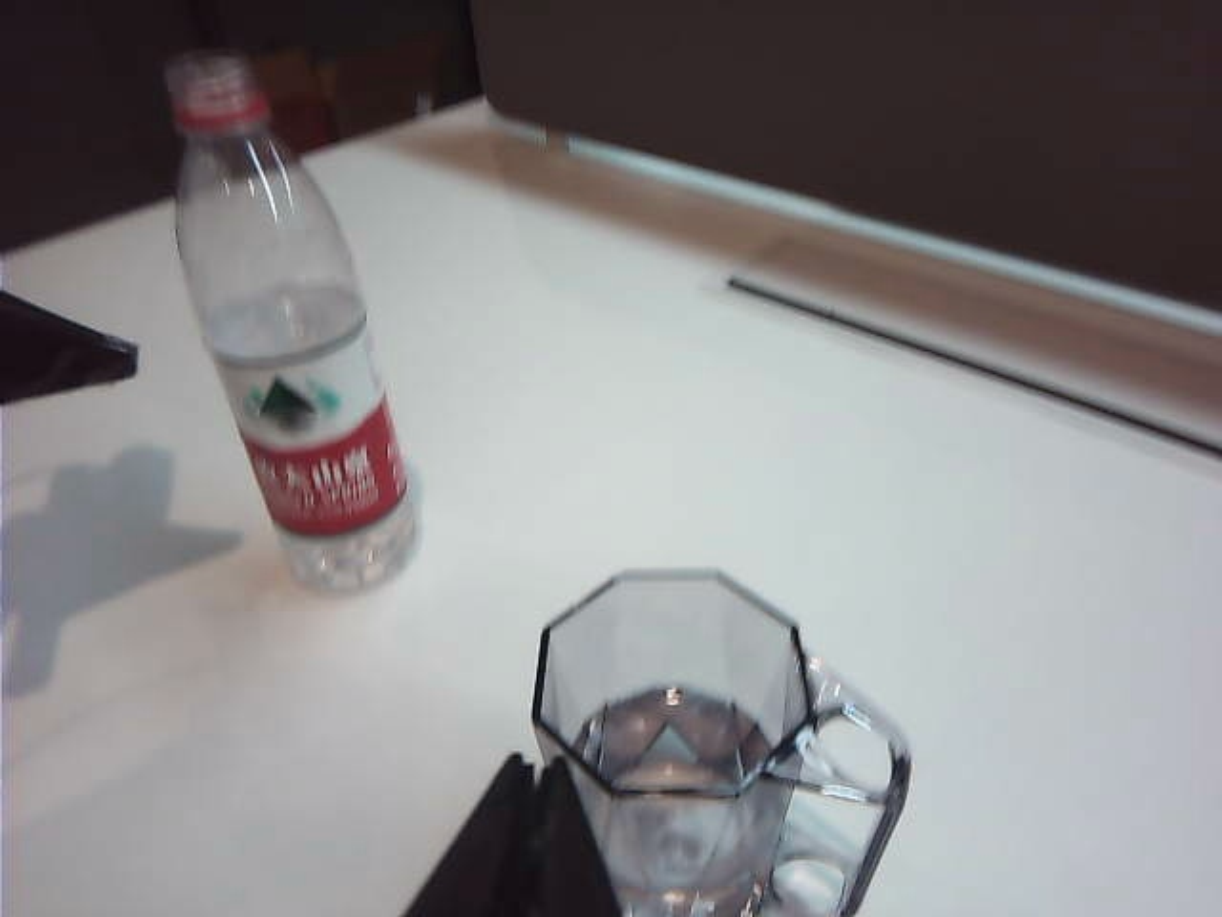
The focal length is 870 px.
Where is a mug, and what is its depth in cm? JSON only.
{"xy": [684, 705], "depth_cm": 31.2}
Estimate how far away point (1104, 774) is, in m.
0.333
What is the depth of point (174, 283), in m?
0.693
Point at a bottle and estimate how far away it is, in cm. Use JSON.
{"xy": [270, 276], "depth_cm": 32.5}
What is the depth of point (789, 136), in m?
0.714
